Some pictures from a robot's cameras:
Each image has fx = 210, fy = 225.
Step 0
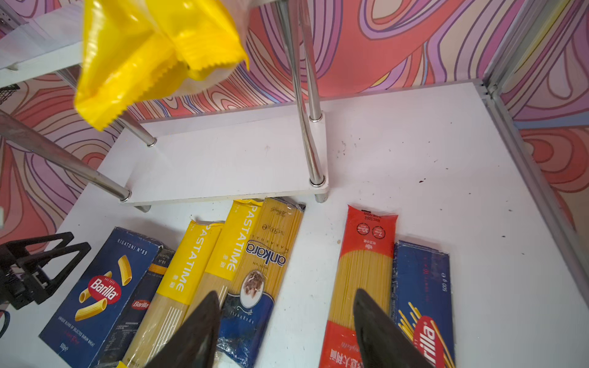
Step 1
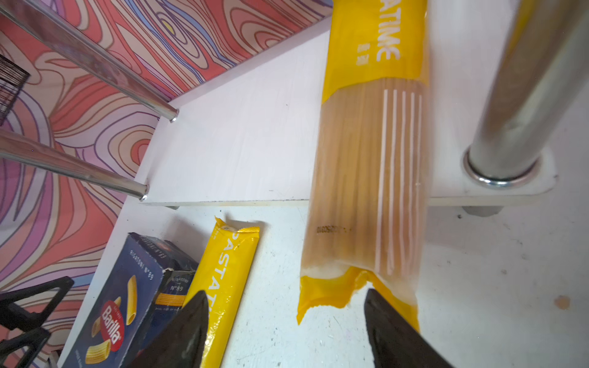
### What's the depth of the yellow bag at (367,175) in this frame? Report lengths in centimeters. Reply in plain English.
I'd estimate 12.2 centimetres.

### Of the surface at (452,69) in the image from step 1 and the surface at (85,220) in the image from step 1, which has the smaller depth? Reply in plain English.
Going with the surface at (452,69) in the image from step 1.

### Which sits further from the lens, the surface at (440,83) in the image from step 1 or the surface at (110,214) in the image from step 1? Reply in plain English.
Farther: the surface at (110,214) in the image from step 1

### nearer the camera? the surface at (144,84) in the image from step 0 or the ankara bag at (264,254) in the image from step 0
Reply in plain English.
The surface at (144,84) in the image from step 0 is closest.

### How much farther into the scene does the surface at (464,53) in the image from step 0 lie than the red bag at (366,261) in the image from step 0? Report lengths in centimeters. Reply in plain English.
I'd say 14.4 centimetres.

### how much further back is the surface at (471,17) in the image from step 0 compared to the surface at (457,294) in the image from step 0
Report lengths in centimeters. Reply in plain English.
About 12.2 centimetres.

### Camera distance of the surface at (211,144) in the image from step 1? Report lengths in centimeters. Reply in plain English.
30.3 centimetres or so.

